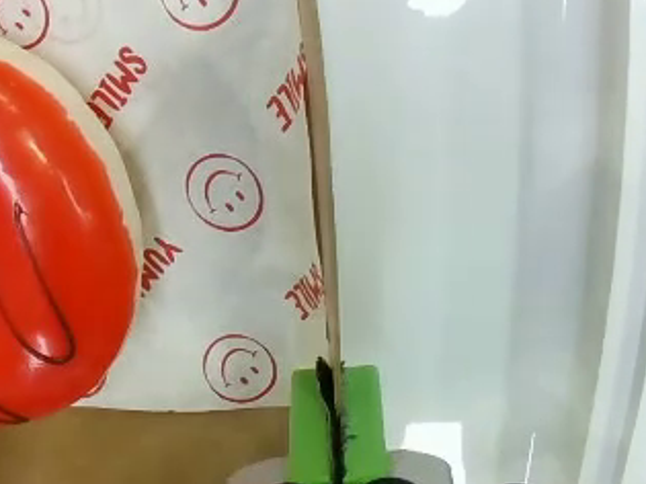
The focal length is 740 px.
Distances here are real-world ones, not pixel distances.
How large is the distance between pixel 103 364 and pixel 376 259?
65 millimetres

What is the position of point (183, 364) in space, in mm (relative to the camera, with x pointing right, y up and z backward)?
(-35, -31, -187)

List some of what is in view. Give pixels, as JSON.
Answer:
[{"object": "cardboard tray", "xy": [29, 464]}]

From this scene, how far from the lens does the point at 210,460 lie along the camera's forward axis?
18.0 cm

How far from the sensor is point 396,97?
6.06 inches

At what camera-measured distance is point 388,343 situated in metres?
0.176

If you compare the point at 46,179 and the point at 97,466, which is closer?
the point at 46,179

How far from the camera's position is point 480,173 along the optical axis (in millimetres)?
159

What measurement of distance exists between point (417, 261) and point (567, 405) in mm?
56

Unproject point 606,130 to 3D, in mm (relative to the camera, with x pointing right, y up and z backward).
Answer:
(62, 24, -154)

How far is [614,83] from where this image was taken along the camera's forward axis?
0.151m

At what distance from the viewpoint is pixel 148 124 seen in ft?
0.530

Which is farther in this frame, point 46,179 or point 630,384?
point 630,384

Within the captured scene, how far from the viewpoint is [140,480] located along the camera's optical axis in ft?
0.582

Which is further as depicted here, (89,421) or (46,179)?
(89,421)

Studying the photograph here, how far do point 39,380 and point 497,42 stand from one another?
0.123 m

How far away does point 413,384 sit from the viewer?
0.590 feet
